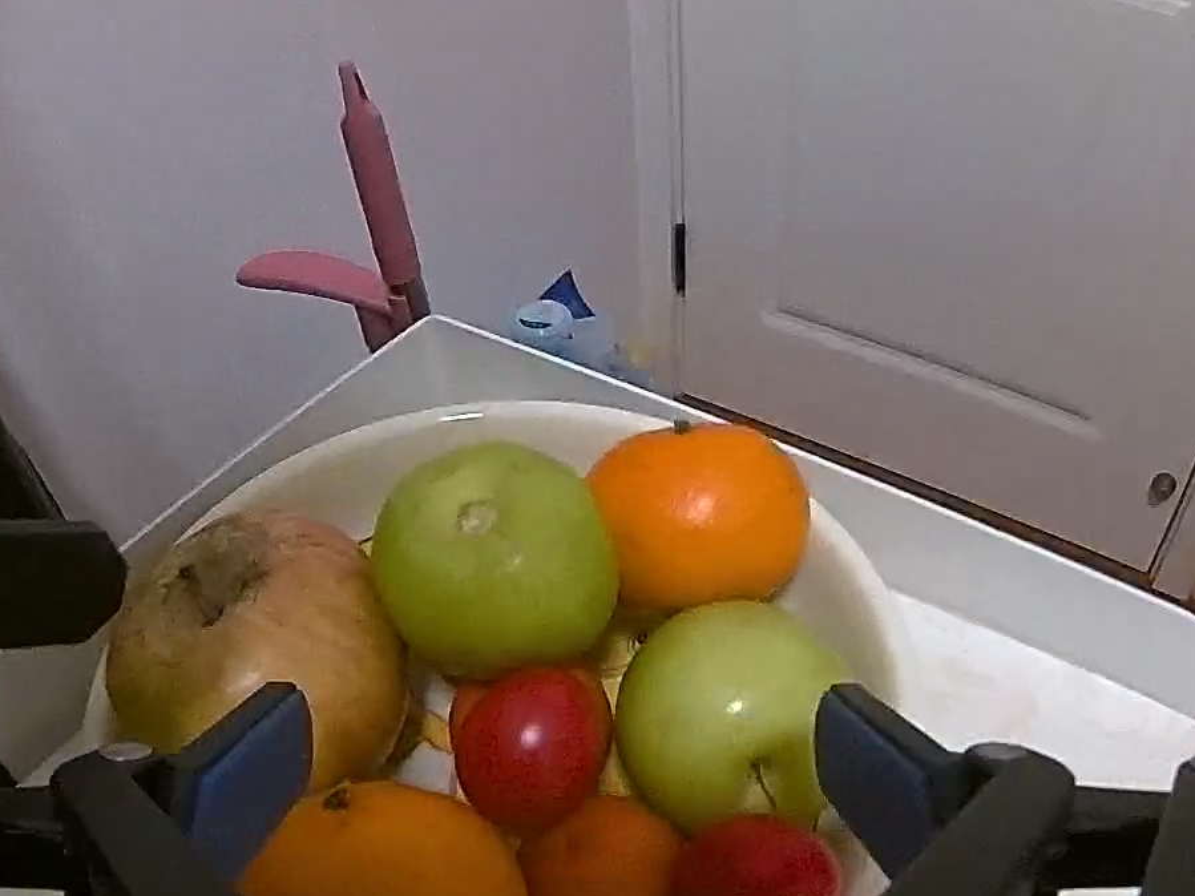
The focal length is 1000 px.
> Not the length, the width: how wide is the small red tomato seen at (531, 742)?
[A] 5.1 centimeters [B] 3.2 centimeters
B
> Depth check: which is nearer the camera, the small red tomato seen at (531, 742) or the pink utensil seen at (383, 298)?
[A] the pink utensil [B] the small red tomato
B
